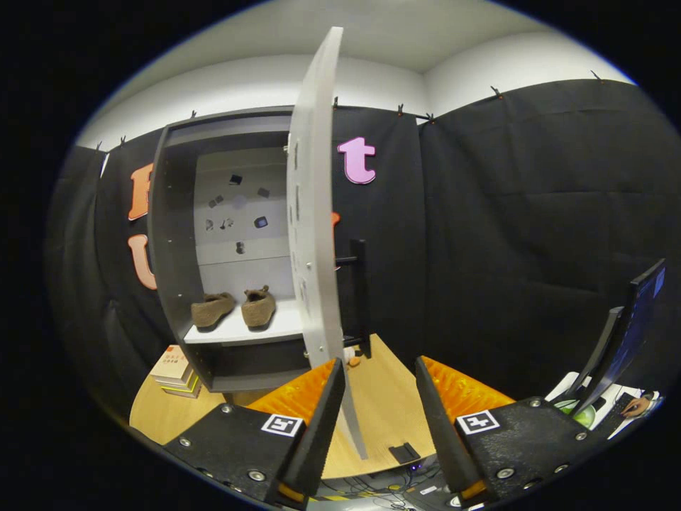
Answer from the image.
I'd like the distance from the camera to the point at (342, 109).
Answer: Roughly 97.1 cm.
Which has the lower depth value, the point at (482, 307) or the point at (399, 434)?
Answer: The point at (399, 434).
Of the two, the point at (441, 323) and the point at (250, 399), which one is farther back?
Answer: The point at (441, 323).
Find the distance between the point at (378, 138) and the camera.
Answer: Roughly 102.3 cm.
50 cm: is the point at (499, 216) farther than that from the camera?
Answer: Yep.
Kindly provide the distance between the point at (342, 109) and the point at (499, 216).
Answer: Roughly 95.3 cm.
